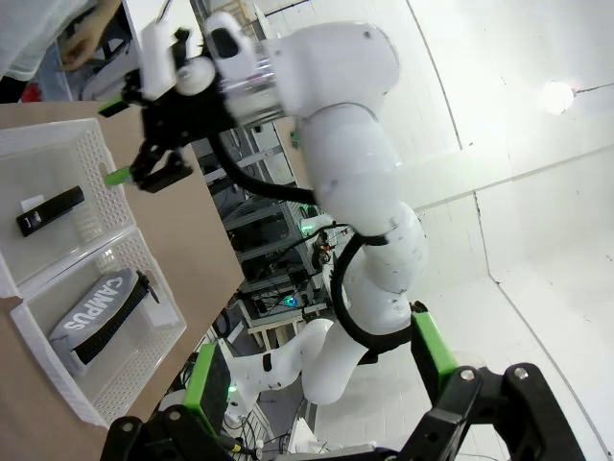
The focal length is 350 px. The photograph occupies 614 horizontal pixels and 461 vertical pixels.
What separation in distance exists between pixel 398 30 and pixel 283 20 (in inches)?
51.48

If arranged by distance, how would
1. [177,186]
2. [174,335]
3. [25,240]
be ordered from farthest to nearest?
[177,186]
[174,335]
[25,240]

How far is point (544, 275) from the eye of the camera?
11.839 ft

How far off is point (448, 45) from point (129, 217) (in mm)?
3984

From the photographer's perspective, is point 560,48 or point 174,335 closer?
point 174,335

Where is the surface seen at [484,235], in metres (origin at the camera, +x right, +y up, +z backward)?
(2.342, 0.027, -4.019)

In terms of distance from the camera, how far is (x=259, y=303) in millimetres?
2835

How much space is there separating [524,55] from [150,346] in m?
4.536

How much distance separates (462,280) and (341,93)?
177.74 inches

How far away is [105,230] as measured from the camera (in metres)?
0.564

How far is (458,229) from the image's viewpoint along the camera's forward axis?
4047 mm

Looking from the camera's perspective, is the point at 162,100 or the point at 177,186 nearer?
the point at 162,100

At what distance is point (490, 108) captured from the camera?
11.354 ft

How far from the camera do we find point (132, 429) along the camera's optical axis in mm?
83

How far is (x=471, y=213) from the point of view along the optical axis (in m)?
3.955

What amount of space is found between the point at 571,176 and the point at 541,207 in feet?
2.079

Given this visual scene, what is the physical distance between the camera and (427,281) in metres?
4.348

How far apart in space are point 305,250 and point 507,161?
2.843m

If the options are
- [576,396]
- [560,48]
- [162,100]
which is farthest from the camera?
[560,48]

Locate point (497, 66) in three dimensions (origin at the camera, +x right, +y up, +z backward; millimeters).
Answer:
(2280, 1986, -3253)

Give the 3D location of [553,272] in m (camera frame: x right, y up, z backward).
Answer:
(3.166, -0.432, -3.562)

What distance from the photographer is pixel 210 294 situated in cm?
84.2
